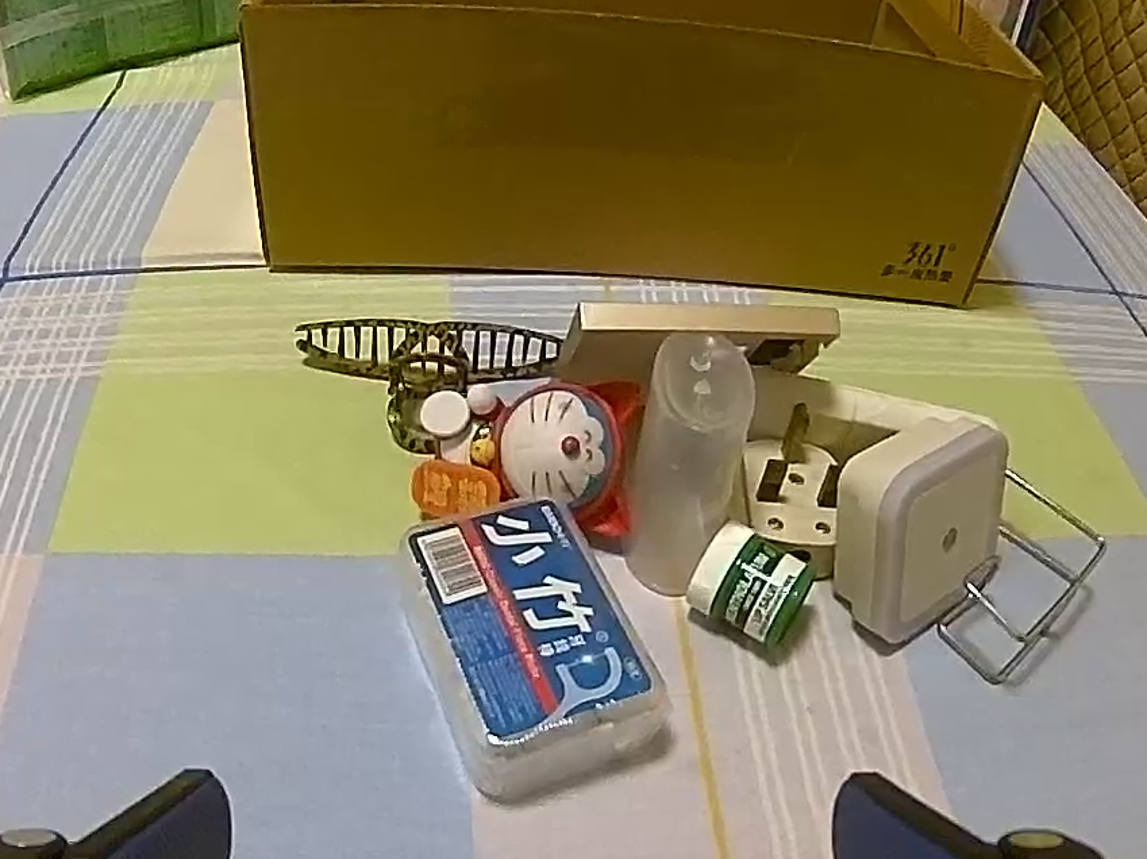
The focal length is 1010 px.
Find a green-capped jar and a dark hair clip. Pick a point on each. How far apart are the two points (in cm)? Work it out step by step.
Green-capped jar: pixel (753, 588), depth ≈ 30.4 cm
Dark hair clip: pixel (426, 345), depth ≈ 37.6 cm
Difference across the image ≈ 13.9 cm
Depth difference = 37.6 − 30.4 = 7.2 cm
Distance = √(difference across the image² + depth difference²) = √(13.9² + 7.2²) = 15.7 cm
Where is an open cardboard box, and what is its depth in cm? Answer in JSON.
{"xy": [628, 146], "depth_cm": 38.9}
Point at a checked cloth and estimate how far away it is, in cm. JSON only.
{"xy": [47, 517], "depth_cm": 33.5}
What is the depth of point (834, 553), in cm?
32.2
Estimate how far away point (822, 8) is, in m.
0.53
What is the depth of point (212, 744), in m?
0.28
